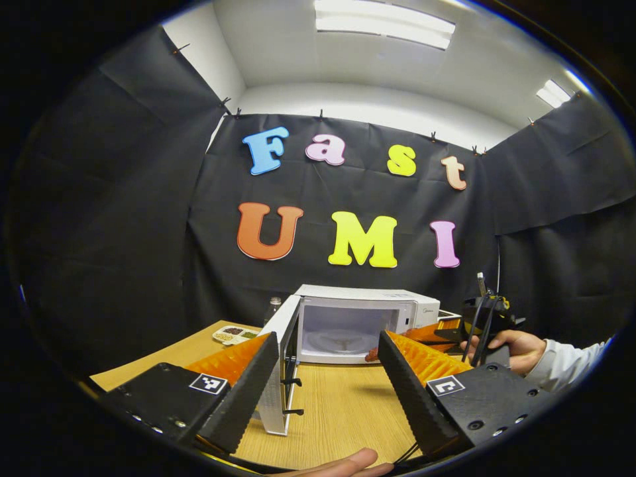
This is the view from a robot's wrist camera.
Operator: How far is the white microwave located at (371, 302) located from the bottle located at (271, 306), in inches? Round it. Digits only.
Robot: 10
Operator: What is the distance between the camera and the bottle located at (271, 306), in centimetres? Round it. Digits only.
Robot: 54
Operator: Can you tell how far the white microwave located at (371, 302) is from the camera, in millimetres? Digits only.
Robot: 488
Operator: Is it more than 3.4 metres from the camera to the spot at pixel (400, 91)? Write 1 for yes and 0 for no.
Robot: 0
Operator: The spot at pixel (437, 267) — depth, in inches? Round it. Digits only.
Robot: 37
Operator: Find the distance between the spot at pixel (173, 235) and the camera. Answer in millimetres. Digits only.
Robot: 759
